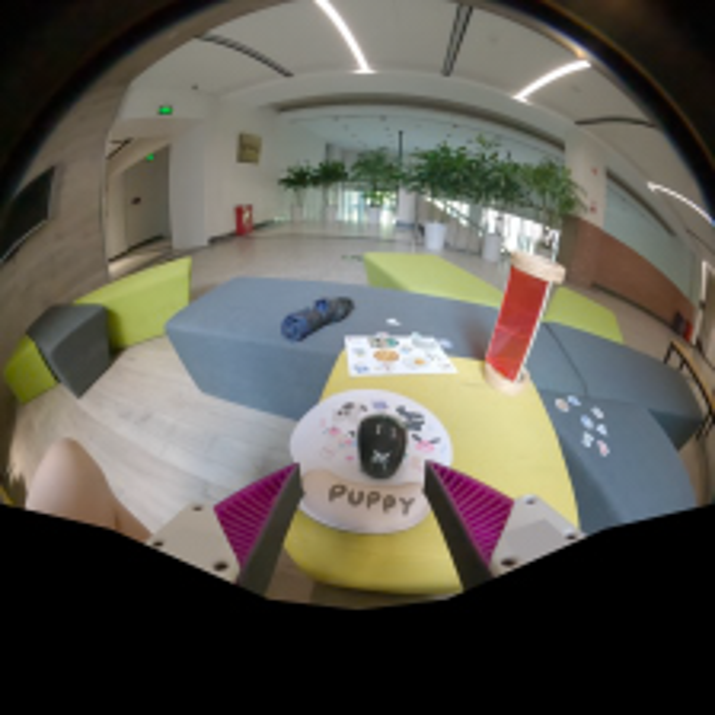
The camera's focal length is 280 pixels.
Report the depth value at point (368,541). 0.257m
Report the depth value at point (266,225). 5.553m
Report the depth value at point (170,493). 0.633m
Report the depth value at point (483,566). 0.060m
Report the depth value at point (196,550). 0.064m
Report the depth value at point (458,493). 0.114m
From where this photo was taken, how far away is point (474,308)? 0.936m
